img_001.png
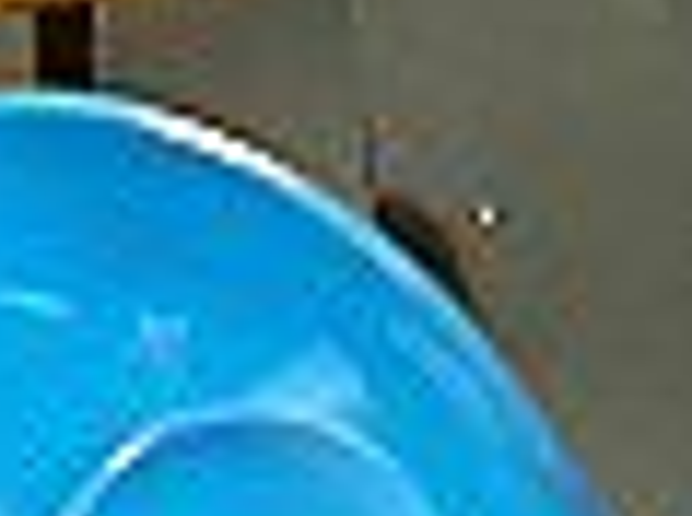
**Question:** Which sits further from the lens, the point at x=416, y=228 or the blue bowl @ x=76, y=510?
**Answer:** The point at x=416, y=228.

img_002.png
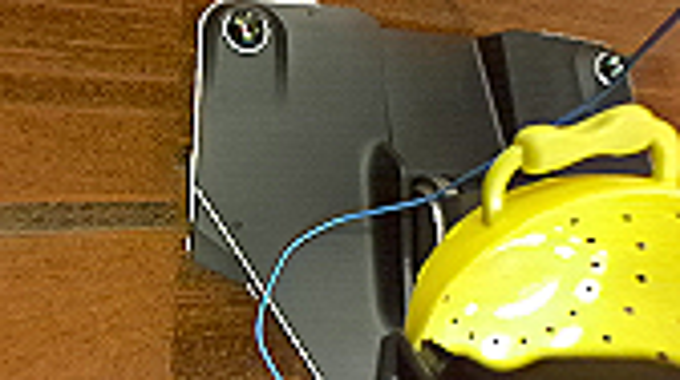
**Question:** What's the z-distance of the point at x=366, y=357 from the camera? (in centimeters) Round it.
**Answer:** 38cm.

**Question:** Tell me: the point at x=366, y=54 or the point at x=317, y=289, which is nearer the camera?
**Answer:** The point at x=317, y=289.

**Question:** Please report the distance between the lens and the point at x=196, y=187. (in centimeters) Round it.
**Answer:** 39cm.

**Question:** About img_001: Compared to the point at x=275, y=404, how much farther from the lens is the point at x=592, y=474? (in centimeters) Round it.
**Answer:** 23cm.

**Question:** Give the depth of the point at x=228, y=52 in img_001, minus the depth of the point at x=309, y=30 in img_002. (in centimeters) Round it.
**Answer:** 12cm.

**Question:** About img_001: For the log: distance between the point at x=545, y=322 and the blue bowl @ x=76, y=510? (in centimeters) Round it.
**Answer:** 27cm.

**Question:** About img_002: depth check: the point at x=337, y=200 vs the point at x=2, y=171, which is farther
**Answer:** The point at x=2, y=171.

